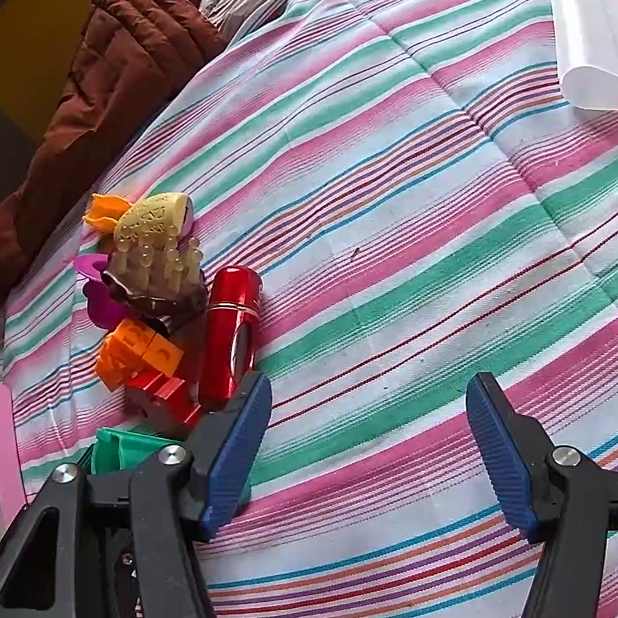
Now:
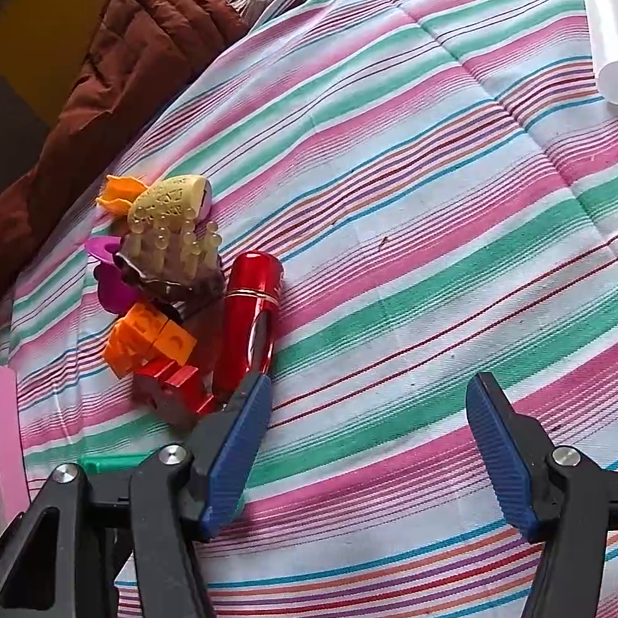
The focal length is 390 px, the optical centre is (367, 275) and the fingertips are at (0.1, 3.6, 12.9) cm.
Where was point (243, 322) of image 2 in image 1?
[225, 334]
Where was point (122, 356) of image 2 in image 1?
[113, 369]
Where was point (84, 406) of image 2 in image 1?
[78, 419]
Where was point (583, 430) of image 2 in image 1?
[551, 427]
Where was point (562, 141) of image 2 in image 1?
[526, 148]
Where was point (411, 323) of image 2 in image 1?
[382, 330]
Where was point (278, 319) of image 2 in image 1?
[258, 330]
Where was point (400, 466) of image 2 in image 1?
[376, 465]
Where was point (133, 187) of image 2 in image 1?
[117, 206]
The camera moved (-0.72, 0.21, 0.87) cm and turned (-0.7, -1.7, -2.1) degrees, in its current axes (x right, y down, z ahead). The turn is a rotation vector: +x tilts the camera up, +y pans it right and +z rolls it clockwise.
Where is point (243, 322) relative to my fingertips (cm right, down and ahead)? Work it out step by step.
Match in image 1: (225, 334)
Lens distortion: small
Corrected for the turn = (225, 334) rotated by (0.7, 1.7, 2.1) degrees = (236, 324)
Disparity in x = 236 − 243 = -7 px, too small to triangulate
Estimated depth ≈ 16.7 cm
Right of the camera ≈ -5.5 cm
Down from the camera ≈ 2.1 cm
From the fingertips = (right, down, depth) − fingertips = (-5.5, 2.1, 16.7) − (0.1, 3.6, 12.9) = (-5.6, -1.5, 3.8) cm
Between the fingers? no
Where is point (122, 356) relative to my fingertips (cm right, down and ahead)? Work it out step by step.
Match in image 1: (113, 369)
Lens distortion: too large to triangulate
Estimated depth ≈ 18.1 cm
Right of the camera ≈ -13.5 cm
Down from the camera ≈ 4.5 cm
From the fingertips = (right, down, depth) − fingertips = (-13.5, 4.5, 18.1) − (0.1, 3.6, 12.9) = (-13.6, 0.9, 5.2) cm
Between the fingers? no
